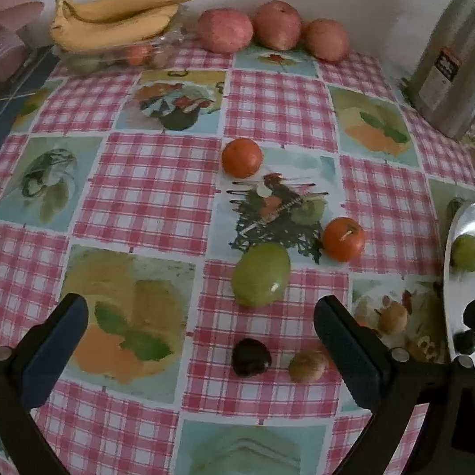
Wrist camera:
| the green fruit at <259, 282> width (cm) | 4 |
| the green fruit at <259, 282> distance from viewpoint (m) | 0.17 |
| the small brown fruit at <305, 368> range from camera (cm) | 15 |
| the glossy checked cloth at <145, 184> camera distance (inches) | 10 |
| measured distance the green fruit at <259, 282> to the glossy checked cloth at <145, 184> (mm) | 137 |
